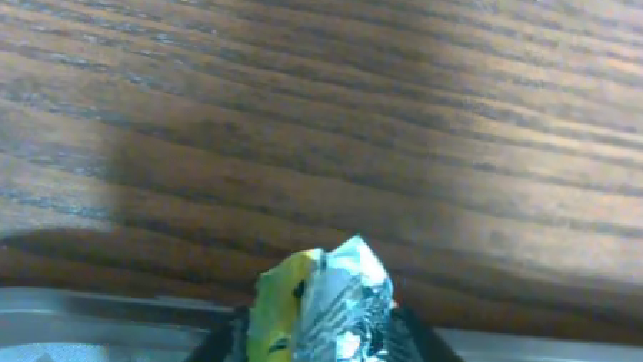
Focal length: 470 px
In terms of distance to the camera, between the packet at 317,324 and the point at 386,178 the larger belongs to the point at 386,178.
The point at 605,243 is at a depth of 13.8 cm.
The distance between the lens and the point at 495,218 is 13.0 cm.
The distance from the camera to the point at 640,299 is 14.0 cm.
